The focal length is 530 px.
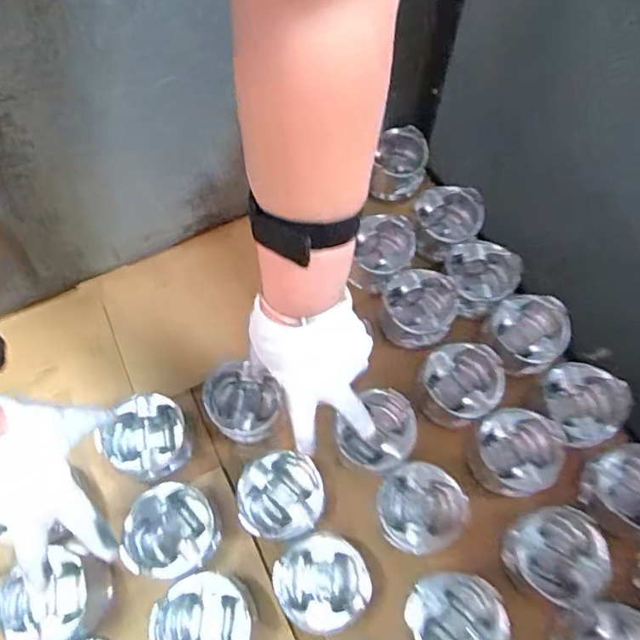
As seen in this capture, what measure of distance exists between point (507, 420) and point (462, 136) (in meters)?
0.348

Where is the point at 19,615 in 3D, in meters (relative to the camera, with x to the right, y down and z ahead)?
(-0.283, 0.278, 0.503)

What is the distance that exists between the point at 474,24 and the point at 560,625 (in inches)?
24.77

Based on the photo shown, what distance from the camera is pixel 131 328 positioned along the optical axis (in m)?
0.681

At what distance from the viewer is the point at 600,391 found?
58.8 centimetres

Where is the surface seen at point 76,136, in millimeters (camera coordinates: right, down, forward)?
(-243, -183, 536)

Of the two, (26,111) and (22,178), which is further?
(22,178)

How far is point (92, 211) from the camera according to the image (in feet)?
2.017

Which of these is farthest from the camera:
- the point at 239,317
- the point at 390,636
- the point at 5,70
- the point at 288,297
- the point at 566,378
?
the point at 239,317

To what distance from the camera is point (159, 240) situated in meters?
0.708

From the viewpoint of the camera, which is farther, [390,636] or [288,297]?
[390,636]

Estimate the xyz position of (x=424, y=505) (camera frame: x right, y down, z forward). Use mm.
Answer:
(111, 198, 567)

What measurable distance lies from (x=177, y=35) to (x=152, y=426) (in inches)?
15.64

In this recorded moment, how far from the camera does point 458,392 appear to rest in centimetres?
62.0

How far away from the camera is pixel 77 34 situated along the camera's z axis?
0.454 meters

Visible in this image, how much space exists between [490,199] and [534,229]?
0.224ft

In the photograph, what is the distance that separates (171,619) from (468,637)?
28.5cm

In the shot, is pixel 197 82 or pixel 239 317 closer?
pixel 197 82

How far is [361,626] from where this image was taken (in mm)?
542

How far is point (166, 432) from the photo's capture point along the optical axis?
1.977 feet

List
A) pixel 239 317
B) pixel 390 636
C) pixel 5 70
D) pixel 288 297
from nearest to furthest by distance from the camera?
pixel 288 297
pixel 5 70
pixel 390 636
pixel 239 317

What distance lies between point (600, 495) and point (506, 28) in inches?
19.34

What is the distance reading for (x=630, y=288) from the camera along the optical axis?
569 mm
